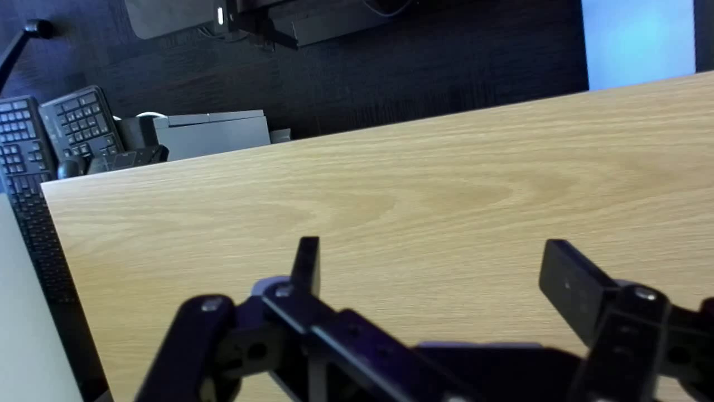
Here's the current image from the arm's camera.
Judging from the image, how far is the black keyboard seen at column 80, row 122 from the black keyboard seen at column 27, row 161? 164mm
